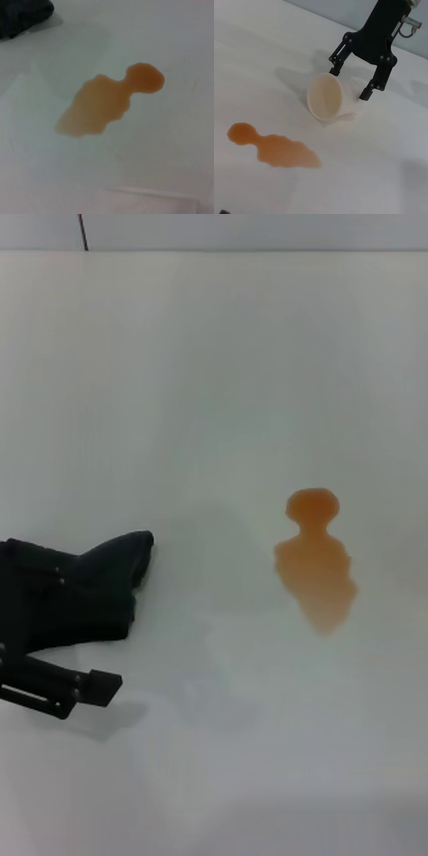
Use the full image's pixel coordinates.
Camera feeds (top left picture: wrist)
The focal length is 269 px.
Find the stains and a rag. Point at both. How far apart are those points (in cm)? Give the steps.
Stains: pixel (108, 100), depth: about 28.5 cm
Rag: pixel (9, 16), depth: about 31.7 cm
Offset in the image plane: about 15.0 cm
Depth offset = 31.7 - 28.5 = 3.2 cm
Total distance = sqrt(offset in the image plane^2 + depth offset^2) = sqrt(15.0^2 + 3.2^2) = 15.3 cm
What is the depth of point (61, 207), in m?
0.241
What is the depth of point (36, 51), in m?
0.323
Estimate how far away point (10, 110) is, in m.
0.289
